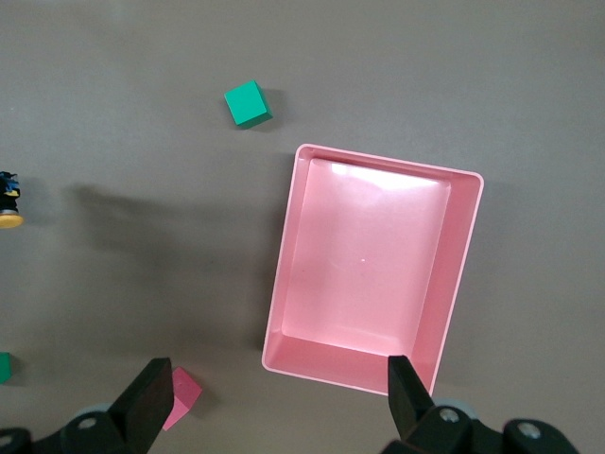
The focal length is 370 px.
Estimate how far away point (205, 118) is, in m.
0.578
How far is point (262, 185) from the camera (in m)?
0.584
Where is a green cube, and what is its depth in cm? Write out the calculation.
Position in the image: (247, 101)
Edge pixels: (239, 86), (256, 123)
Span in pixels = sqrt((256 - 239)**2 + (123 - 86)**2) = 41 px
Actual span ~ 5.6 cm
Distance from the camera = focal length * actual span / span in pixels = 370 * 5.6 / 41 = 50.5 cm
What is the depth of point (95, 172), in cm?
60.9
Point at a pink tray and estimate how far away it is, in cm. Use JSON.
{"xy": [379, 227], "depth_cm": 57.4}
